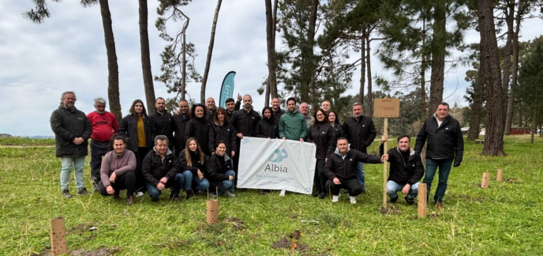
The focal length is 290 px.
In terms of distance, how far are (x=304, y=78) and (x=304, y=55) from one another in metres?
0.89

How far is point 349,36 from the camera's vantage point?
13.7m

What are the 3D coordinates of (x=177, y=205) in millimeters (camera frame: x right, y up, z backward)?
(-1458, -1195, -4477)

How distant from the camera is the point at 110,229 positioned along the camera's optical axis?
344 centimetres

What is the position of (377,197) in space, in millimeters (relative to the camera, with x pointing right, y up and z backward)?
(1940, -1261, -5285)

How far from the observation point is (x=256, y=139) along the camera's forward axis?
564 centimetres

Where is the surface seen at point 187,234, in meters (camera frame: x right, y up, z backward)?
(-0.94, -1.21, -3.27)

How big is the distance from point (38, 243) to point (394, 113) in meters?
4.88

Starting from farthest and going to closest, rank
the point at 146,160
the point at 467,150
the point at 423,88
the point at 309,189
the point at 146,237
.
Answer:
the point at 467,150
the point at 423,88
the point at 309,189
the point at 146,160
the point at 146,237

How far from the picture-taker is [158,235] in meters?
3.25

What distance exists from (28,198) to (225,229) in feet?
12.3

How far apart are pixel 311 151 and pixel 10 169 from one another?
24.8 ft

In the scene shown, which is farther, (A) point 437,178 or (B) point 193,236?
(A) point 437,178

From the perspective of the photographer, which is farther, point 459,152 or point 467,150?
point 467,150

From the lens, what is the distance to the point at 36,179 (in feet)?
20.7

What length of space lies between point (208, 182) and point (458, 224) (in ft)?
12.1

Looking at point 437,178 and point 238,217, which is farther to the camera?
point 437,178

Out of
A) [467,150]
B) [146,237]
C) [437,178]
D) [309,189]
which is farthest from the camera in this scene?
[467,150]

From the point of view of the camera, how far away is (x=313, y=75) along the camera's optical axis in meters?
11.6

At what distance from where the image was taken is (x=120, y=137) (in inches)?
178

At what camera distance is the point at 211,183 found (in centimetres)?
508

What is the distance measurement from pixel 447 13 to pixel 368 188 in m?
5.46

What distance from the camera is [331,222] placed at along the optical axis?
3.69m
